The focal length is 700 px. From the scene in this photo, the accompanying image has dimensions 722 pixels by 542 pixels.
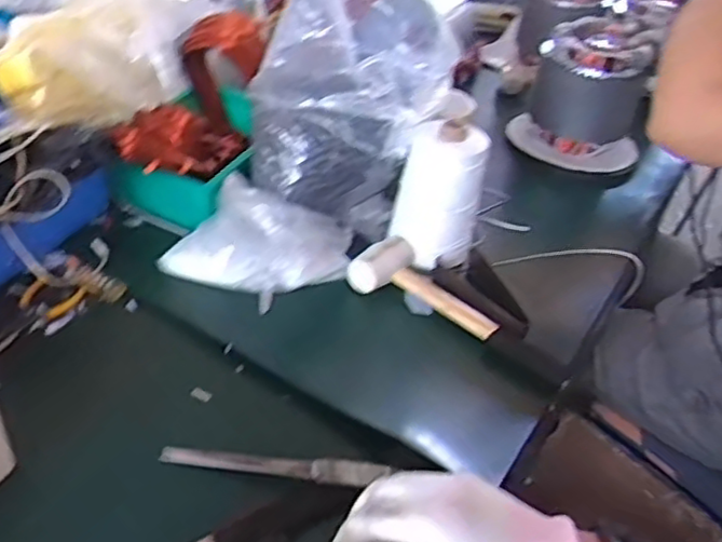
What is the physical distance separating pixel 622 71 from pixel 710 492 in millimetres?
619

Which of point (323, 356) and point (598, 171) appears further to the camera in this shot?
point (598, 171)

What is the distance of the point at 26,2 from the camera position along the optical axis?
988mm

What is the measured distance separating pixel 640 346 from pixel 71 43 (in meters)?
0.909

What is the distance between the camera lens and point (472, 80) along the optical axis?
1.394 meters

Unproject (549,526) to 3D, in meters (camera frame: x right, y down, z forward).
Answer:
(0.112, 0.152, 0.426)

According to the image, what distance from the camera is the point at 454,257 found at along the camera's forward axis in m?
0.871

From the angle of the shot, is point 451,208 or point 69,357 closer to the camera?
point 69,357

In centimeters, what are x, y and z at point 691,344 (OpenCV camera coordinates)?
(46.1, 10.3, 100.6)

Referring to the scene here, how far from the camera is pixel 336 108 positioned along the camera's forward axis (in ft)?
2.513

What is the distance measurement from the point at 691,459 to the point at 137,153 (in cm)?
88.8

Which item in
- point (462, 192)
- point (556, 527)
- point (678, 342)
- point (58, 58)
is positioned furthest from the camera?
point (678, 342)

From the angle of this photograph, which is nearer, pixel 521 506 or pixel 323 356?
pixel 521 506

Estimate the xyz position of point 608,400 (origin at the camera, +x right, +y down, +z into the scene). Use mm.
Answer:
(384, 201, 1115)

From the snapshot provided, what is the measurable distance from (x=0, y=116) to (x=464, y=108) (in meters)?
0.591

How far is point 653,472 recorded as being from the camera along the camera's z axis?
108.0 cm

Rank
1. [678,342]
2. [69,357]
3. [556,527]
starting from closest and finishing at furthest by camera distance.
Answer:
[556,527] < [69,357] < [678,342]

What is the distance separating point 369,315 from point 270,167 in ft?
0.674

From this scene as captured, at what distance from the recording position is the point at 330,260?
81.9 cm

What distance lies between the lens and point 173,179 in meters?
0.832

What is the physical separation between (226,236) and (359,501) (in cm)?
43.6

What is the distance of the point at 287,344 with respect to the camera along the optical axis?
81.9 cm

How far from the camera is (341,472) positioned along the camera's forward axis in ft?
1.969
